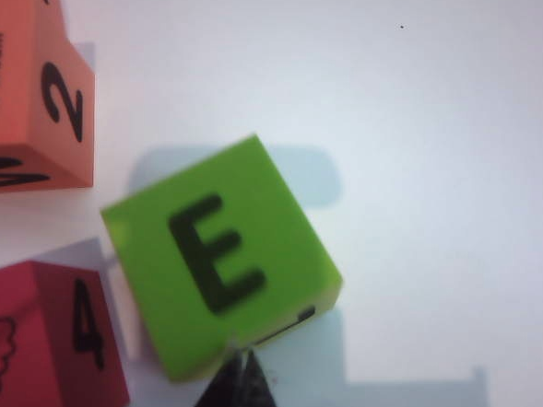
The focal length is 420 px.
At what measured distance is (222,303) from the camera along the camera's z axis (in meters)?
0.111

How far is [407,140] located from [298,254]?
9.0 cm

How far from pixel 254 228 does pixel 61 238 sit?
90mm

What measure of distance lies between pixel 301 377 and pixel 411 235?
2.76 inches

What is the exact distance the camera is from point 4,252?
0.163 meters

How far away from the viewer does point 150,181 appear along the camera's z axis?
170 mm

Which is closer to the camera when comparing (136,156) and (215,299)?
(215,299)

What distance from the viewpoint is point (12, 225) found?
0.542ft

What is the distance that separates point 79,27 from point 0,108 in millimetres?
80

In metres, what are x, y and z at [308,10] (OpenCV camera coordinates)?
(0.017, -0.087, 0.189)

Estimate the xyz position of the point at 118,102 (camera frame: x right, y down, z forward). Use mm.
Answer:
(-64, -42, 177)

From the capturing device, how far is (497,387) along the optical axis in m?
0.158

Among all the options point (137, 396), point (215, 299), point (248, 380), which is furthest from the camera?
point (137, 396)

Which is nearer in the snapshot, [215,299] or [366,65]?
[215,299]

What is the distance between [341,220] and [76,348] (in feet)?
0.336

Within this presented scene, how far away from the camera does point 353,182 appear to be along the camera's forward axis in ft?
0.567

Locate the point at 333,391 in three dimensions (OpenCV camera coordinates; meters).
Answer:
(0.023, 0.070, 0.156)

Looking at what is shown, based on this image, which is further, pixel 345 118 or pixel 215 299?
pixel 345 118

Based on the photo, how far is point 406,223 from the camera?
170mm

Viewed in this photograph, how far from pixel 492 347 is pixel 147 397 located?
13.1cm

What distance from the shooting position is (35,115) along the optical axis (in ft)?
0.414

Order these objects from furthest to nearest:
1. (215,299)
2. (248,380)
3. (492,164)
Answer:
(492,164) → (215,299) → (248,380)

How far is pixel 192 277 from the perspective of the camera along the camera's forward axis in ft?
0.368
